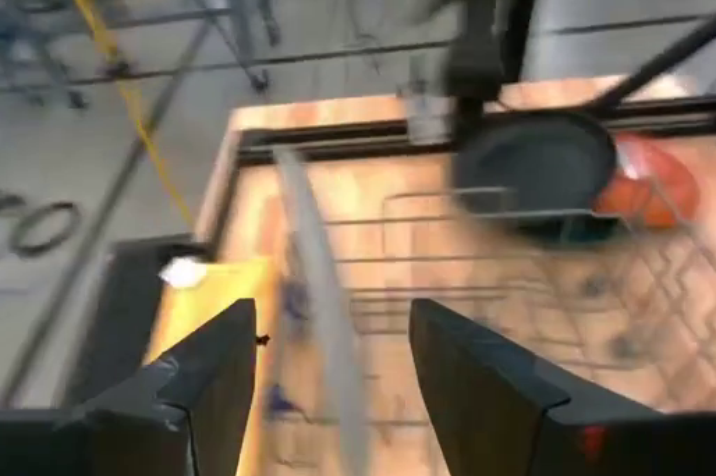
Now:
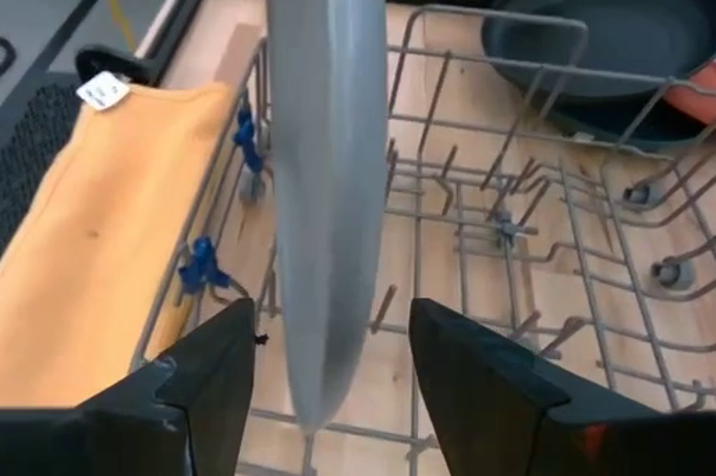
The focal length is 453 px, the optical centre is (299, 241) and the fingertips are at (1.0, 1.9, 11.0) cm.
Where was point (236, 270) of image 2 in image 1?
[296, 398]
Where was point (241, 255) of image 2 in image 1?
[300, 387]
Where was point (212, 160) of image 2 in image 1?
[267, 316]
